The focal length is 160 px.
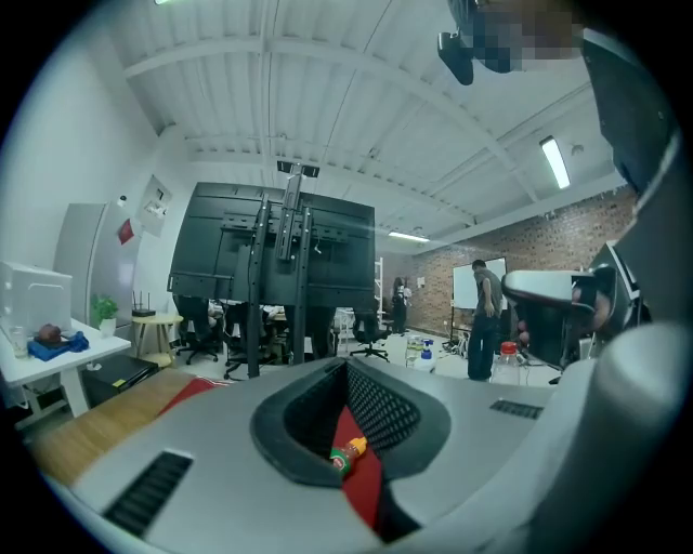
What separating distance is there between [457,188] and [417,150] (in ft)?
4.398

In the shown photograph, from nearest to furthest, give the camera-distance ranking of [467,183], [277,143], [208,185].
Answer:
[208,185]
[277,143]
[467,183]

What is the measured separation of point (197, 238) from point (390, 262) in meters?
5.078

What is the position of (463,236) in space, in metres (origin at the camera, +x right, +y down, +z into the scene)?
(3.228, -1.049, 3.855)

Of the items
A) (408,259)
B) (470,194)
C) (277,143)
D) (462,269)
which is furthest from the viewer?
(408,259)

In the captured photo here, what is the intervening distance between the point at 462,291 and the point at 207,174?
17.910 feet

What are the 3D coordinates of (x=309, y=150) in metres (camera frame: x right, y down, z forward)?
(-0.532, -1.802, 2.018)

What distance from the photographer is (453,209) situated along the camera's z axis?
3272 mm

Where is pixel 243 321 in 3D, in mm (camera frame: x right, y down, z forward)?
(-1230, 568, 1737)

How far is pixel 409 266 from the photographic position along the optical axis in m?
5.431

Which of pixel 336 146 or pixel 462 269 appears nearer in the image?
pixel 336 146

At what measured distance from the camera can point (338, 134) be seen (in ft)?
5.717

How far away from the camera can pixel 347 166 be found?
7.720 ft

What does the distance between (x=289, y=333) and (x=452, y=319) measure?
11.822ft

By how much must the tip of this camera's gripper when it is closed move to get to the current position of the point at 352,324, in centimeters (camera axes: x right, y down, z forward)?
(12.9, 98.1, 321.7)

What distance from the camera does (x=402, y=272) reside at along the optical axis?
5340 mm

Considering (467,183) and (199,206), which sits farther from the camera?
(467,183)

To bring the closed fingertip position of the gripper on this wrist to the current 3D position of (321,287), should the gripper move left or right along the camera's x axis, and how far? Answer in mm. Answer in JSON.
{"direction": "left", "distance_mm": 146}

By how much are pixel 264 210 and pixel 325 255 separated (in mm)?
413

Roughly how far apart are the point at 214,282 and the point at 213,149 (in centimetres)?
251.7

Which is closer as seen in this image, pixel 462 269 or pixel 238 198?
pixel 238 198

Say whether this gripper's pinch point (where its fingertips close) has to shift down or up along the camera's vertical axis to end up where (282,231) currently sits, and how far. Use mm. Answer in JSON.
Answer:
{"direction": "up", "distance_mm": 280}

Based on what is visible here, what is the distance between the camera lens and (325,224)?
2.945 ft

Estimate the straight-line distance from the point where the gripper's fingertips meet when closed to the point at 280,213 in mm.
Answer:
879

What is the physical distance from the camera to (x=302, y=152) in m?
2.030

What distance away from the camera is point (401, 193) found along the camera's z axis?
2762mm

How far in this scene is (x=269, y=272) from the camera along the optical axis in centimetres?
80.8
